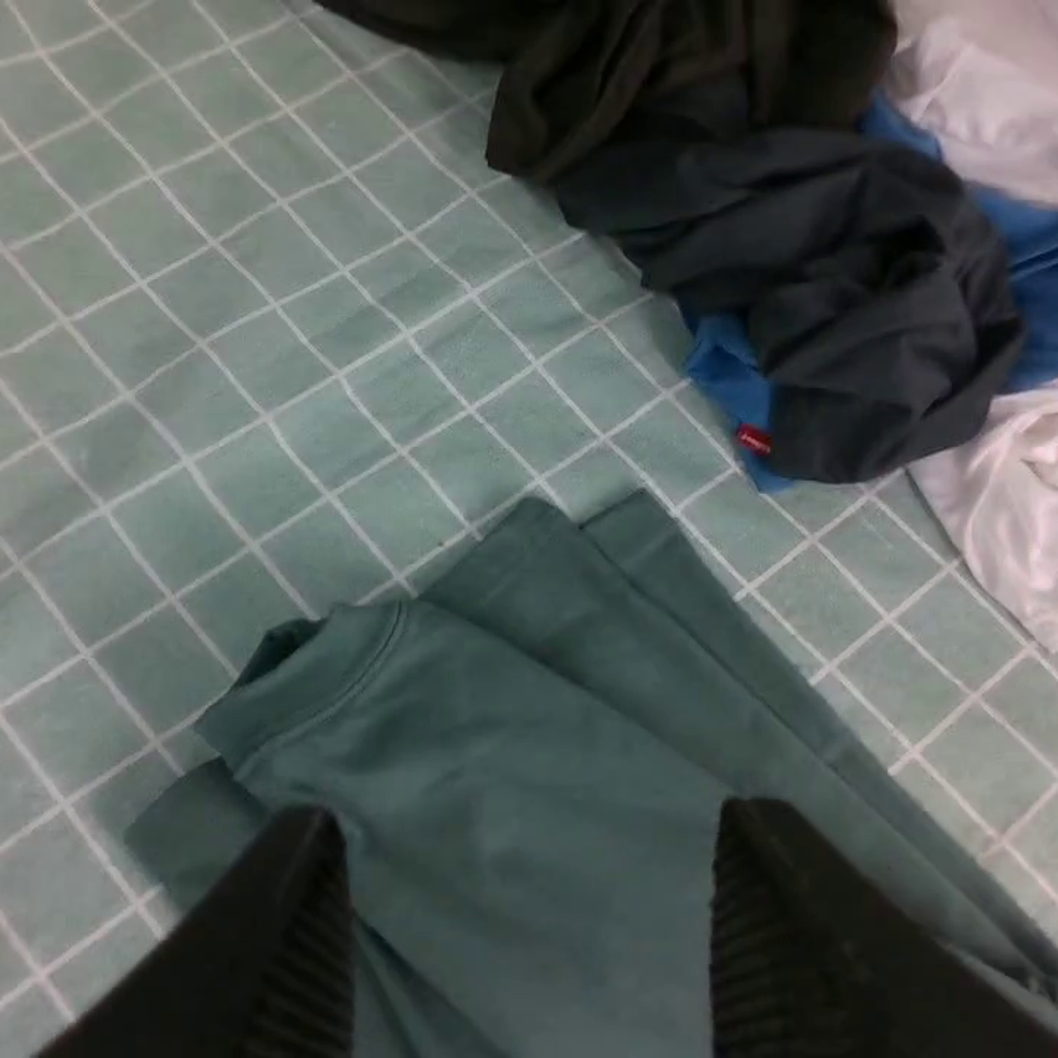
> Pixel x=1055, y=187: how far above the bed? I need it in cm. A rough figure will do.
6 cm.
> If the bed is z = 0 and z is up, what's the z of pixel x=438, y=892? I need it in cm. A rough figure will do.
6 cm.
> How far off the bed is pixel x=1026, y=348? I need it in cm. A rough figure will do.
4 cm.
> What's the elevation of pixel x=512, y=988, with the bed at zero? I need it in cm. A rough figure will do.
6 cm.
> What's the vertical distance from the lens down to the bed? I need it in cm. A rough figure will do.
50 cm.
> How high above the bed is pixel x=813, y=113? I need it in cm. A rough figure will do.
7 cm.
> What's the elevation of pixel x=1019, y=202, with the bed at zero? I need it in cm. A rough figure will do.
6 cm.
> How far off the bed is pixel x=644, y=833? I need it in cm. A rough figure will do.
4 cm.
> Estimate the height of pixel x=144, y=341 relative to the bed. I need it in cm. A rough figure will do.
0 cm.
